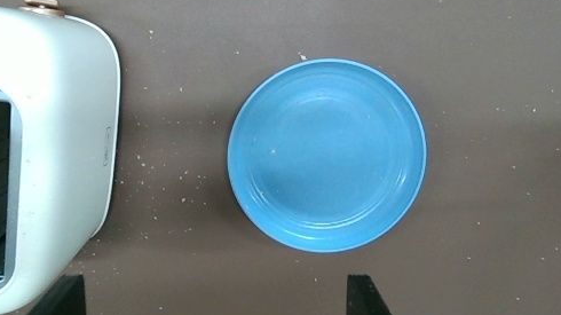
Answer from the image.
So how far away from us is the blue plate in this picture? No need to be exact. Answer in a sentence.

The blue plate appears at a camera distance of 46 cm.

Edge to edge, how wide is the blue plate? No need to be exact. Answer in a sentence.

The estimated width of the blue plate is 20 cm.

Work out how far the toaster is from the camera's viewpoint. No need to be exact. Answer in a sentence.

From where the picture was taken, the toaster is about 29 cm away.

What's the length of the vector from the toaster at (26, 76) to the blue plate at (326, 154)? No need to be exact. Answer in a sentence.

The toaster at (26, 76) and the blue plate at (326, 154) are 29 cm apart.

